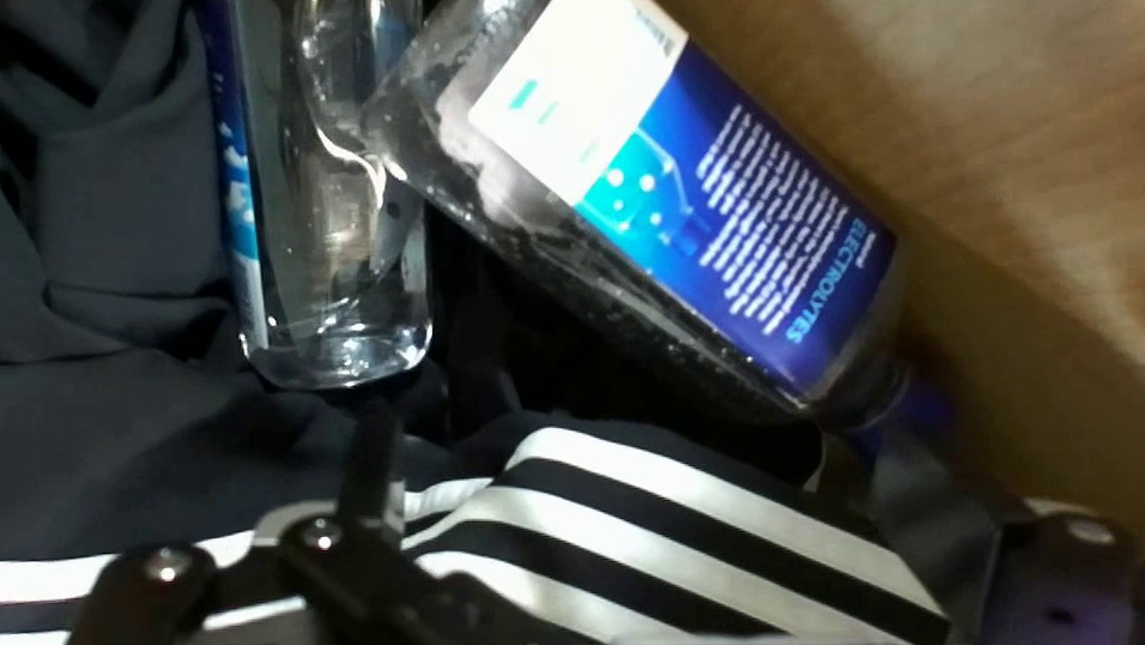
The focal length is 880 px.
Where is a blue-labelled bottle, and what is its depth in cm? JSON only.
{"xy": [557, 118], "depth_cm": 18.5}
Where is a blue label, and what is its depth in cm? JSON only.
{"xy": [712, 199], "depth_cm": 19.6}
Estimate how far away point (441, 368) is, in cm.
30.6
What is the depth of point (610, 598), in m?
0.21
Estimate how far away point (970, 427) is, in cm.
26.2
